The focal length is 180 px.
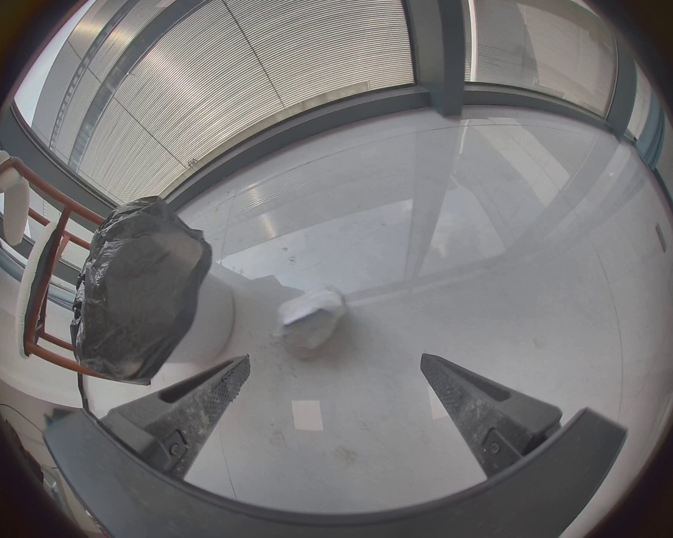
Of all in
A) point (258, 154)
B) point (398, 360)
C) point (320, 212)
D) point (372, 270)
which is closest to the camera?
point (398, 360)

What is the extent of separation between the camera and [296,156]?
463 millimetres

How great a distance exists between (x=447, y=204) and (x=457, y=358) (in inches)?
9.80

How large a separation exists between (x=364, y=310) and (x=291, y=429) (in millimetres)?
218

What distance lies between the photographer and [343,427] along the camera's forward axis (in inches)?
8.03

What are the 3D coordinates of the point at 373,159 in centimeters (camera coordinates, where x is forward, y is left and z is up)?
(37.0, -8.6, 25.0)

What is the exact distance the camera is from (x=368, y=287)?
0.270m

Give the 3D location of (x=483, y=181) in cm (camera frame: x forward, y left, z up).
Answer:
(27.4, -28.9, 17.3)

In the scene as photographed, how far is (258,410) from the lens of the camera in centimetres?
24.2

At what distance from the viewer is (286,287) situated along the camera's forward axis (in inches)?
12.27

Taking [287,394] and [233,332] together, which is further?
[233,332]

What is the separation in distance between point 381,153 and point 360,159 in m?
0.052

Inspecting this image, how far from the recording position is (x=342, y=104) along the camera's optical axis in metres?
0.425

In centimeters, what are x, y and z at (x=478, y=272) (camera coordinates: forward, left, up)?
(22.7, -21.1, -0.3)

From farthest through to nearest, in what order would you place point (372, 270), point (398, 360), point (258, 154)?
point (258, 154), point (372, 270), point (398, 360)

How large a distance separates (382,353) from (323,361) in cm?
8.6

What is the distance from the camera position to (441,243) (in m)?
0.260

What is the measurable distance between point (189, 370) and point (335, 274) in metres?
0.397

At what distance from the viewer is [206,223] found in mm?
482

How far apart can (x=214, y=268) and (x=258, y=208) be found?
0.181 m

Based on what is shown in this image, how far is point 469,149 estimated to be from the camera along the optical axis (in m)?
0.310

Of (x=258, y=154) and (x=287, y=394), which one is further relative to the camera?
(x=258, y=154)

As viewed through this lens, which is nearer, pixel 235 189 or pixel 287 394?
pixel 287 394
